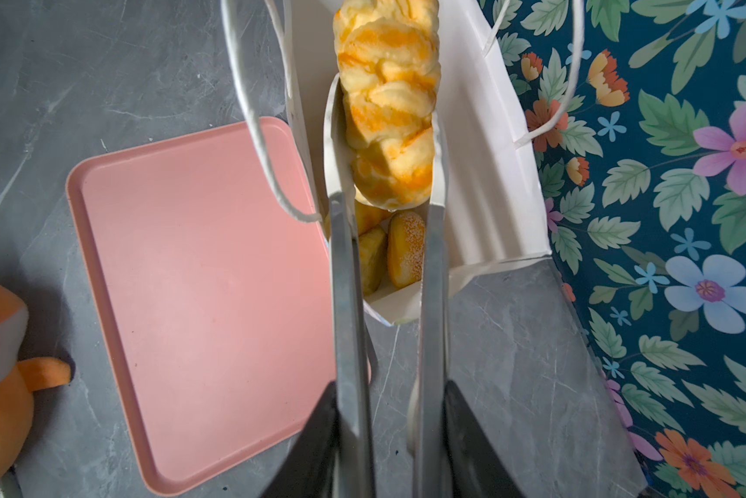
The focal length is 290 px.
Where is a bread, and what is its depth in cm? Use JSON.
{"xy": [385, 24], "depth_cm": 13.9}
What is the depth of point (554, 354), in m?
0.466
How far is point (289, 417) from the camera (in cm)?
36.6
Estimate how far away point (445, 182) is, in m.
0.125
